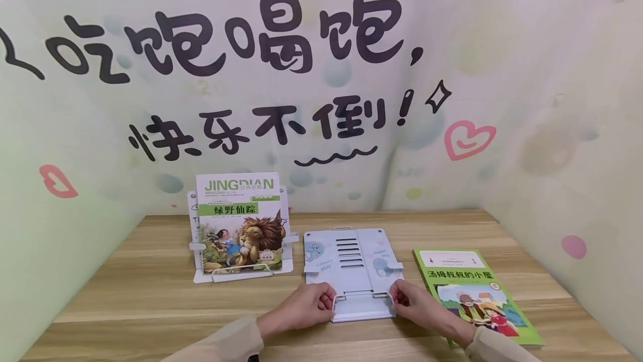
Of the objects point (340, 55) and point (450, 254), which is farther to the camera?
point (450, 254)

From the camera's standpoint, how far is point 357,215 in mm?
703

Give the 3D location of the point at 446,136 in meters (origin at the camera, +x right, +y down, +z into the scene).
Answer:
(0.309, -0.122, 0.598)

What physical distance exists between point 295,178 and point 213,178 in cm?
19.7

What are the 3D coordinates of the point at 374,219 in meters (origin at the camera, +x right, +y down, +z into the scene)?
(0.150, 0.121, 0.688)

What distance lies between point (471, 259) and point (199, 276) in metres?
0.61

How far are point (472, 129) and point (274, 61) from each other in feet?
1.58

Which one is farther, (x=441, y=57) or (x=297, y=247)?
(x=297, y=247)

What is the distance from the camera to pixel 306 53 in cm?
44.0

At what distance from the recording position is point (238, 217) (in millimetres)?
510

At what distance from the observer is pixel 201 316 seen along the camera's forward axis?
43.7 centimetres

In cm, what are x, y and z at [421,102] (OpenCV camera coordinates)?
(21.6, -19.0, 52.5)

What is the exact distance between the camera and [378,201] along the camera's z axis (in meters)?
0.70

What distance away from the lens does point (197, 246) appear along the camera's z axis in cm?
51.0

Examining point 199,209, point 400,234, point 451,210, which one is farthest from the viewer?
point 451,210

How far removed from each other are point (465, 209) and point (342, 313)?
54.2cm

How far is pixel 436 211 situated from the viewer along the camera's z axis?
74.1cm

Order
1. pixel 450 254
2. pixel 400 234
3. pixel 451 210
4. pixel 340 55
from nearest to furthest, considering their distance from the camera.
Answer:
pixel 340 55 → pixel 450 254 → pixel 400 234 → pixel 451 210

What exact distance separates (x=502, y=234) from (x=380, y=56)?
1.969ft

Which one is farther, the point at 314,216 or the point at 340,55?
the point at 314,216

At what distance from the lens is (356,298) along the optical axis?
0.48m

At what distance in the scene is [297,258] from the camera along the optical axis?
1.824 feet

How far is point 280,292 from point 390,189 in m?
0.41
